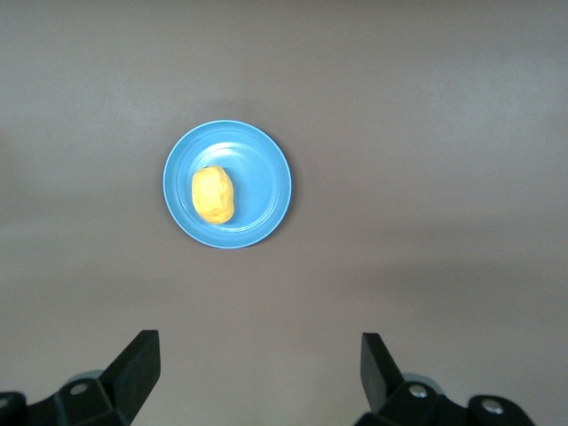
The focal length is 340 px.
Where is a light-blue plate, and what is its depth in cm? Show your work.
Position in the image: (233, 145)
Endpoints: (163, 184), (291, 184)
Apparent span = 291 - 163 = 128 px
Real span ≈ 20.0 cm
Distance from the camera = focal length · real span / apparent span = 340 · 20.0 / 128 = 53.1 cm
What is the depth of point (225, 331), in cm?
59.3
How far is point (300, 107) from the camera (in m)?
0.531
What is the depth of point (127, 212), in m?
0.564
